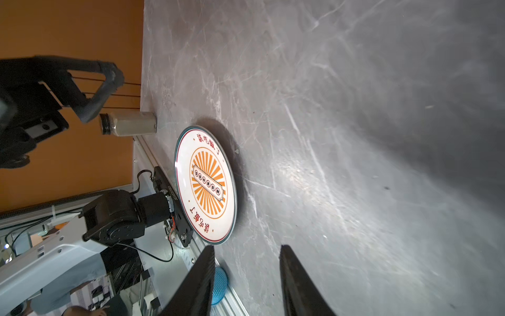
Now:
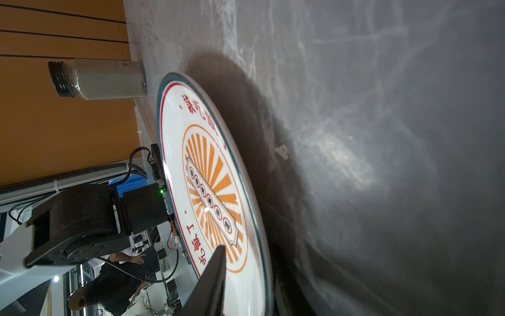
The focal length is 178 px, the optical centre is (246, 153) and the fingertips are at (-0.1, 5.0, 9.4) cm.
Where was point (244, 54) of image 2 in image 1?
[224, 121]
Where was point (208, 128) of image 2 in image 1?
[209, 147]
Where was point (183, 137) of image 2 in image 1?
[192, 154]
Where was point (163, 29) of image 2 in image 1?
[181, 101]
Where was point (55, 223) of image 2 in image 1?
[102, 213]
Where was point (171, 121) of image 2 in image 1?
[186, 146]
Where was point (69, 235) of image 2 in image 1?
[113, 218]
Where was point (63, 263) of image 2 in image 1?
[103, 241]
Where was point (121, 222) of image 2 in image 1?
[140, 216]
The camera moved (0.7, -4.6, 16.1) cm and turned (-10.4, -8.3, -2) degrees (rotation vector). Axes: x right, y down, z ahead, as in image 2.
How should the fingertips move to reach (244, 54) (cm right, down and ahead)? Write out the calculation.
Same point in image 1: (224, 121)
Lens distortion: small
Without the rotation = (224, 121) rotated by (10.4, 8.3, 2) degrees = (251, 86)
Parallax in y = 86 - 54 = 32 px
Pixels from centre = 86 - 153 = -67 px
Depth = (focal length · move down - pixels from centre · move ahead) / parallax = (178 · (-4.6) - (-67) · 16.1) / 32 = (-818.8 - (-1078.7)) / 32 = 259.9 / 32 = 8.1 cm
Right of the camera ≈ -0.1 cm
Down from the camera ≈ -4.2 cm
From the fingertips = (right, down, depth) - fingertips = (-0.1, -4.2, 8.1) - (-0.1, 5.0, 9.4) = (0.0, -9.2, -1.3) cm
If I closed now, would that point be between the fingertips? no
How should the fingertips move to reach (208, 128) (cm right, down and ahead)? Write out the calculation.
Same point in image 1: (209, 147)
Lens distortion: small
Without the rotation = (209, 147) rotated by (10.4, 8.3, 2) degrees = (236, 114)
Parallax in x = 236 - 208 = 28 px
Pixels from centre = 236 - 246 = -10 px
Depth = (focal length · move right - pixels from centre · move ahead) / parallax = (178 · 0.7 - (-10) · 16.1) / 28 = (124.6 - (-161)) / 28 = 285.6 / 28 = 10.2 cm
Right of the camera = (x - centre x) · depth / focal length = (208 - 246) · 10.2 / 178 = -2.2 cm
Down from the camera = (y - centre y) · depth / focal length = (128 - 153) · 10.2 / 178 = -1.4 cm
From the fingertips = (right, down, depth) - fingertips = (-2.2, -1.4, 10.2) - (-0.1, 5.0, 9.4) = (-2.1, -6.4, 0.8) cm
If I closed now, would that point be between the fingertips? no
